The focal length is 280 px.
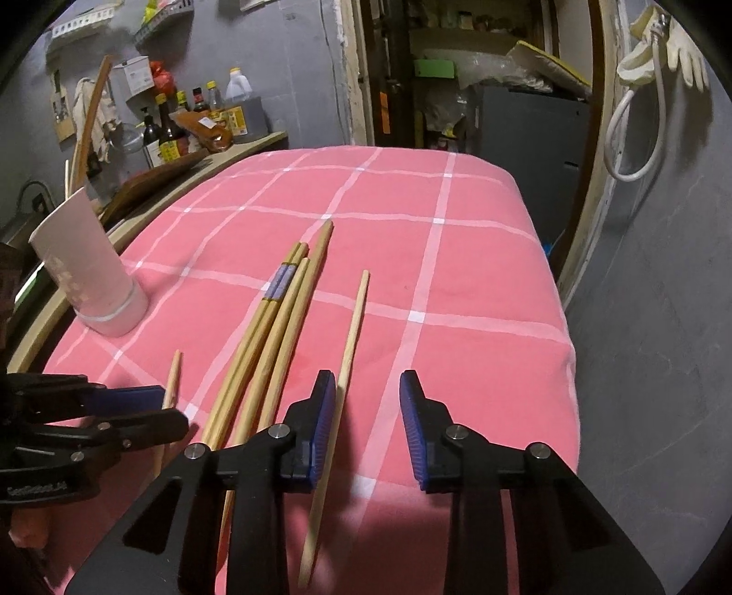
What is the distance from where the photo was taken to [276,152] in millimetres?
446

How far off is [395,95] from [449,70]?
573mm

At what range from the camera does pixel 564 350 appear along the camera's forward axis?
0.137 meters

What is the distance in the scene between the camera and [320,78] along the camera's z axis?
58.4 cm

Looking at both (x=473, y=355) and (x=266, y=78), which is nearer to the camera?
(x=473, y=355)

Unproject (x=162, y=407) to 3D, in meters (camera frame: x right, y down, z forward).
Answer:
(-0.125, 0.063, 0.134)

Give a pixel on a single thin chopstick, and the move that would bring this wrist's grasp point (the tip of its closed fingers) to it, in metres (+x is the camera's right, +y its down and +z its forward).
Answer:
[352,338], offset (-0.007, -0.018, 0.032)

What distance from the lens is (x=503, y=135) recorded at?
32.18 inches

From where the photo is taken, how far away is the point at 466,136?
3.989 feet

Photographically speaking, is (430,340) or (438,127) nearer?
(430,340)

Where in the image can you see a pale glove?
[686,55]

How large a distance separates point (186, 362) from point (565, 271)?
1.046 meters

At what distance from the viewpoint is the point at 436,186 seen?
0.275 metres

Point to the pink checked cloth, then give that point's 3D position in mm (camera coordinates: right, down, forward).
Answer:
[457,256], at (70, -37, 199)

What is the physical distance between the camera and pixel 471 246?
0.673 feet

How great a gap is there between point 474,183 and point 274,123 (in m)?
0.730

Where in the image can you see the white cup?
(92, 274)

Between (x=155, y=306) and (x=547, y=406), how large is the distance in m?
0.302

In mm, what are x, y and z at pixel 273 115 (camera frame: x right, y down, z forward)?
(-276, -585, 688)

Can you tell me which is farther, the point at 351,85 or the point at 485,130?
the point at 485,130

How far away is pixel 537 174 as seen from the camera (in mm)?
874
